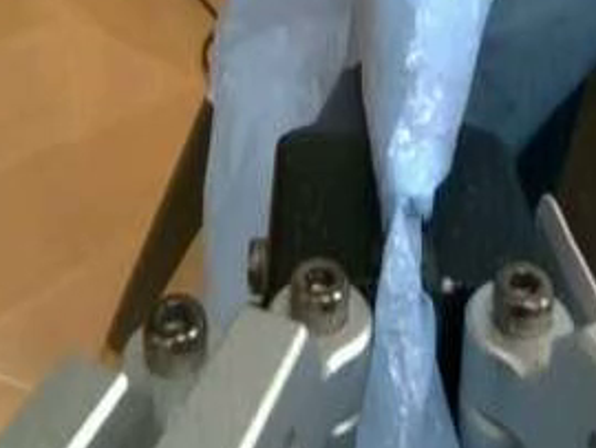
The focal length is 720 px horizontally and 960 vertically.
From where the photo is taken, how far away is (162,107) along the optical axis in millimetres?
1001

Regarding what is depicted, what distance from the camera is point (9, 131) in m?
0.906

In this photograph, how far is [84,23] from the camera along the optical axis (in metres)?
1.006

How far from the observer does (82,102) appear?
0.959 metres

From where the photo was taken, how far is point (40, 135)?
0.921 m

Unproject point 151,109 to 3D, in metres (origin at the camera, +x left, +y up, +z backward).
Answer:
(0.202, 0.121, -0.994)

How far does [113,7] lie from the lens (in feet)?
3.394

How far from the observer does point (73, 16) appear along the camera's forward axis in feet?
3.295

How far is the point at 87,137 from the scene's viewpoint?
942 millimetres

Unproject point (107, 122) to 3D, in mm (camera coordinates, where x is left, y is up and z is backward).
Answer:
(254, 103, -962)

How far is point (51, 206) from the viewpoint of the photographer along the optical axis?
891mm

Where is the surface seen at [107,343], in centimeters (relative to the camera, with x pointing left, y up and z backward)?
(20.8, -9.6, -80.8)
